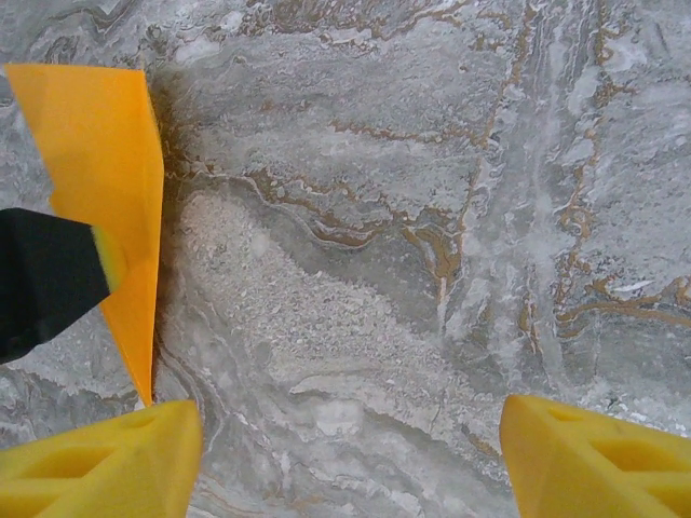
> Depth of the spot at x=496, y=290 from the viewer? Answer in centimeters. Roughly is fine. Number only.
16
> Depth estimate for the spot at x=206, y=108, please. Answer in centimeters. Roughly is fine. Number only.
25
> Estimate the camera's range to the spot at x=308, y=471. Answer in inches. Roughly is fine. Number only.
7
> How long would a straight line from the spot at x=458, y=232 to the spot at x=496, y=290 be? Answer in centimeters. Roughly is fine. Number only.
3
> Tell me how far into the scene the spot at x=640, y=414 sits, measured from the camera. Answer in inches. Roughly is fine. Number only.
5
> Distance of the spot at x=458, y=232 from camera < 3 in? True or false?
False
